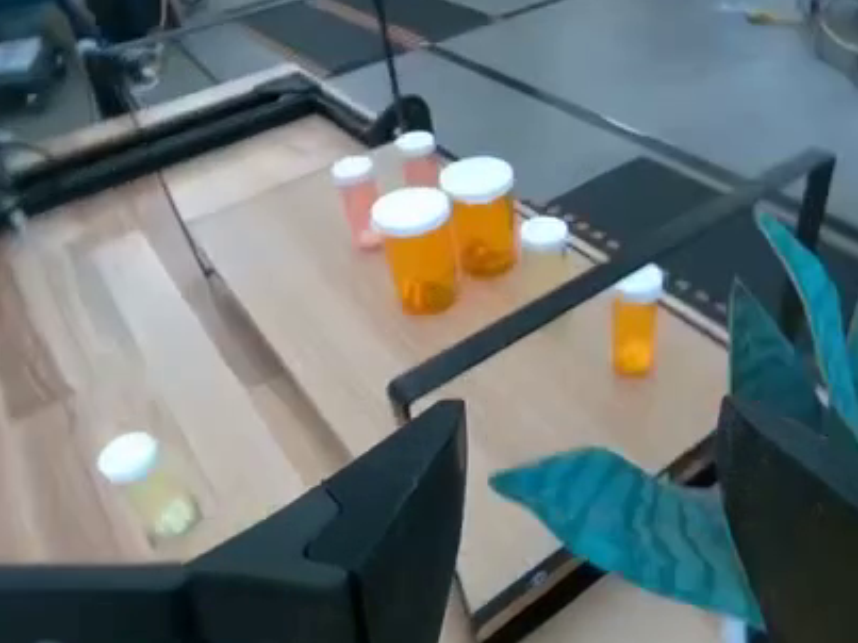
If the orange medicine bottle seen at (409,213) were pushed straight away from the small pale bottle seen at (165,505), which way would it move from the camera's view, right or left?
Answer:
Right.
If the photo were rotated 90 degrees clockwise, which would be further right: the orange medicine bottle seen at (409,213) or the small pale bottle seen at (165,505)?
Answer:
The orange medicine bottle.
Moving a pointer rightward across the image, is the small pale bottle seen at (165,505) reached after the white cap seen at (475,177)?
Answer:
No.
